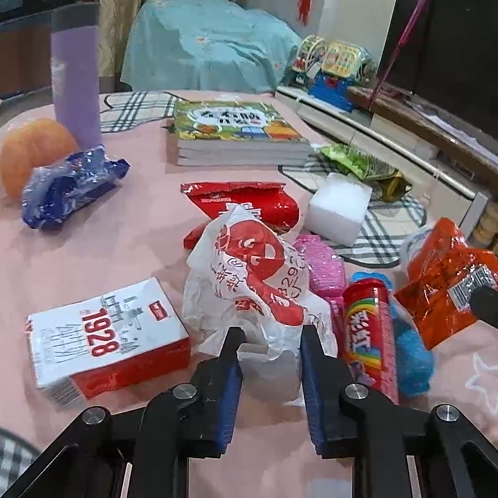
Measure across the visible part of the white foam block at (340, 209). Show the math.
True span ~ 4.8 cm
Endpoints: (311, 198), (364, 219)
Apparent span = sqrt((364 - 311)**2 + (219 - 198)**2) = 57 px
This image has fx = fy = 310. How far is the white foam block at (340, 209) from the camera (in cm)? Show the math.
Depth = focal length * true span / apparent span = 310 * 4.8 / 57 = 26.1 cm
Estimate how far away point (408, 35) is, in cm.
95.2
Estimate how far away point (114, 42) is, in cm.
150.7
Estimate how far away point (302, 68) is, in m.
1.408
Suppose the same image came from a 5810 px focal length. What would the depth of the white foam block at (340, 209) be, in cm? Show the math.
Depth = focal length * true span / apparent span = 5810 * 4.8 / 57 = 489.3 cm
